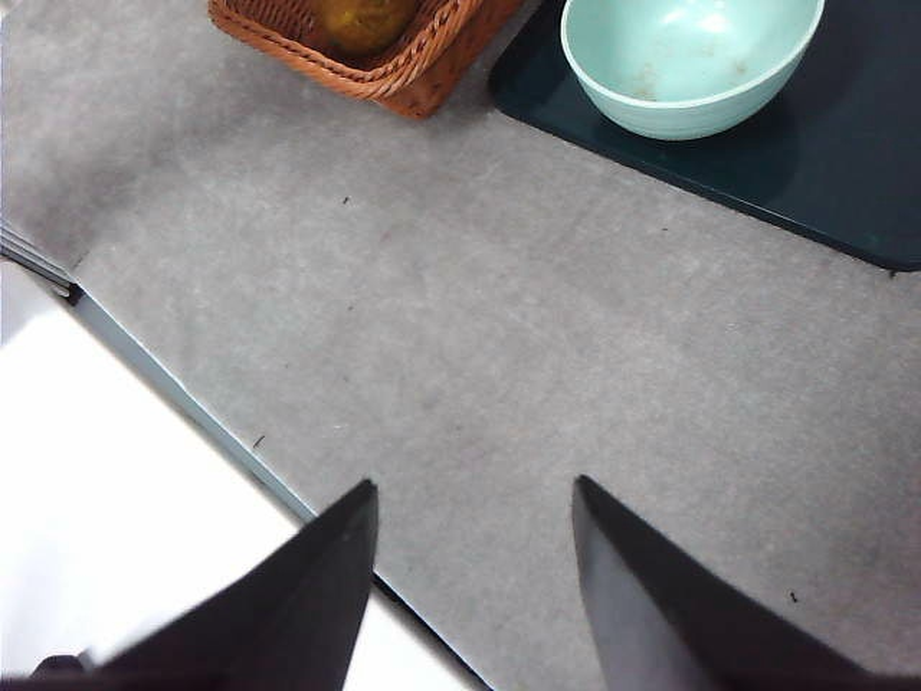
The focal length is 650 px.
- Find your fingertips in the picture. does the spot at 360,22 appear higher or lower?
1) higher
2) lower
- 1
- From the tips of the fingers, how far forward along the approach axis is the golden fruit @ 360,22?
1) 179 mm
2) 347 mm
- 2
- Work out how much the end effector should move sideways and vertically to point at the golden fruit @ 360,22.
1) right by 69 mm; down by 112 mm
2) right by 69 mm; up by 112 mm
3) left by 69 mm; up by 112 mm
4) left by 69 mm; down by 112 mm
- 3
